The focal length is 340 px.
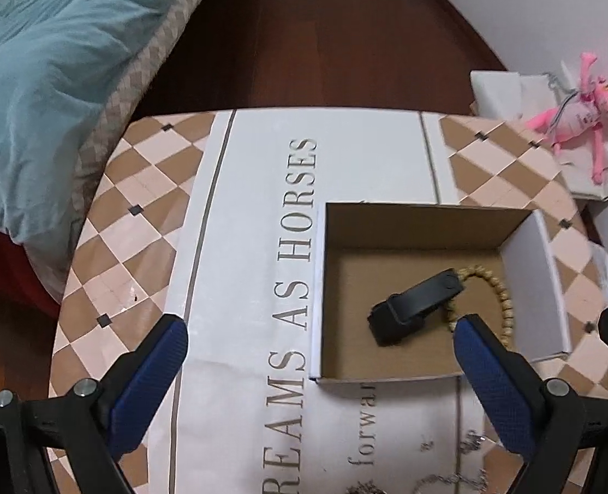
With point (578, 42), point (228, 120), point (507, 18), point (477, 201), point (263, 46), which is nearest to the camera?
point (477, 201)

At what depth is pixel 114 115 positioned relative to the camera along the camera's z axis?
1.415 ft

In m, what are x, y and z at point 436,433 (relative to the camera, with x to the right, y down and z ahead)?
(0.102, 0.150, 0.221)

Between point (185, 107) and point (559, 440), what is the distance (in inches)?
48.09

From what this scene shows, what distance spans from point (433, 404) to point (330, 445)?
0.284ft

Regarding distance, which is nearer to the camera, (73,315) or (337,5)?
(73,315)

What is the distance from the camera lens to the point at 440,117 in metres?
0.367

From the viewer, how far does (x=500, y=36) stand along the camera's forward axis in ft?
3.188

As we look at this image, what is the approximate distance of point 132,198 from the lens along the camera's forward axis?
1.078 ft

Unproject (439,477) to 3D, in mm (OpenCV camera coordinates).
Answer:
(103, 186, 204)

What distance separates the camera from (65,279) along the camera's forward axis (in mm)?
357

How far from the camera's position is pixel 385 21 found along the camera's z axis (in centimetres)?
129.0

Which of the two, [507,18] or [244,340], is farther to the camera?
[507,18]

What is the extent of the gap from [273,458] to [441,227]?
226 mm

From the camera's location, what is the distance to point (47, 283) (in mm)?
364

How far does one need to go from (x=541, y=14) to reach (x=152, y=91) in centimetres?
144.9

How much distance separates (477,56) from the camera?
117.3 centimetres

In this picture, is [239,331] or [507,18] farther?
[507,18]

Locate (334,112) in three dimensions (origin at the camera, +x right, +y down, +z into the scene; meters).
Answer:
(0.036, -0.158, 0.373)

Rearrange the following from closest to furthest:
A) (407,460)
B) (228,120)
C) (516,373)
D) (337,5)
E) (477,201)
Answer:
(516,373) → (407,460) → (477,201) → (228,120) → (337,5)

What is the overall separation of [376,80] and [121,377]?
1.224 m

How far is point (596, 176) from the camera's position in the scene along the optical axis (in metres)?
0.597

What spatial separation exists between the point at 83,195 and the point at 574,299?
0.600 meters
